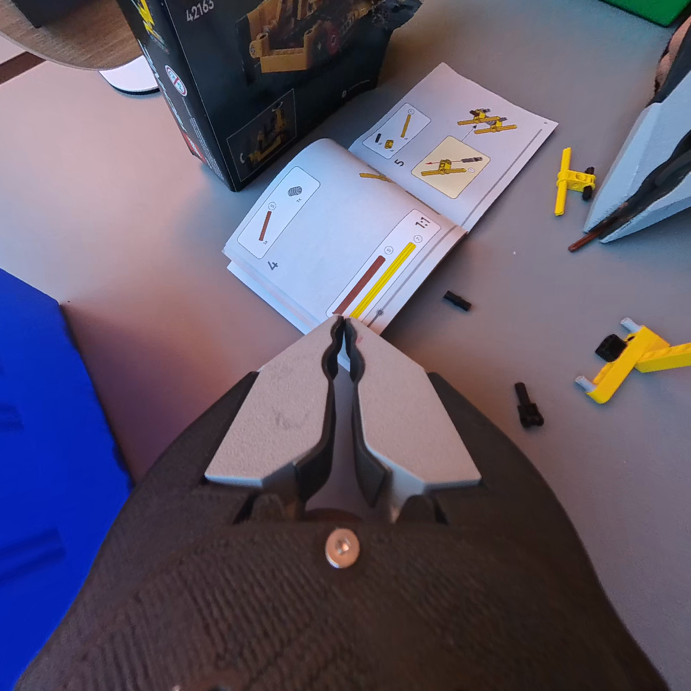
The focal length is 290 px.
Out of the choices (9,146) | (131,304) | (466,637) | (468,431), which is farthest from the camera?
(9,146)

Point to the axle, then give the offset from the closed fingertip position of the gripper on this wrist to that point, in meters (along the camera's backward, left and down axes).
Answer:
(579, 243), offset (-0.031, -0.149, -0.050)

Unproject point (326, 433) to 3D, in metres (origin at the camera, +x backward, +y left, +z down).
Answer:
(-0.075, 0.005, 0.023)

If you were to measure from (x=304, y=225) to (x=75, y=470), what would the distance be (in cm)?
15.1

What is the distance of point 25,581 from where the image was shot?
0.08 m

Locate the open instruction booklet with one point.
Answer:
(336, 224)

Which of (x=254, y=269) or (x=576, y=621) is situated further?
(x=254, y=269)

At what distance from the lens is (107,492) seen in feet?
0.41

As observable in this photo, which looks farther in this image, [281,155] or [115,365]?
[281,155]

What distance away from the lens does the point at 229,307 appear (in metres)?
0.17

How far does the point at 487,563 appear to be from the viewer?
4.8 centimetres

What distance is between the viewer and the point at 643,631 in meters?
0.13

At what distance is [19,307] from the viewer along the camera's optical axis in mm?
137

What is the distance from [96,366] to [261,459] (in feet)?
0.50

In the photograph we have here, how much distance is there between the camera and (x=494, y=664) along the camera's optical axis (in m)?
0.04

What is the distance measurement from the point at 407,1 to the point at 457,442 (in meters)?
0.22

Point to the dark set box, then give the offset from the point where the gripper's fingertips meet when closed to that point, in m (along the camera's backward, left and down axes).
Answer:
[261, 75], offset (0.003, 0.043, -0.124)

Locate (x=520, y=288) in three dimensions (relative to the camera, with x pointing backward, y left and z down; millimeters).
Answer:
(-180, -108, -36)

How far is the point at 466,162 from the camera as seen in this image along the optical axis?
0.661 feet

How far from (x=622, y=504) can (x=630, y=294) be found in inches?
4.79

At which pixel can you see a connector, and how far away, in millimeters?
(564, 181), 194 millimeters
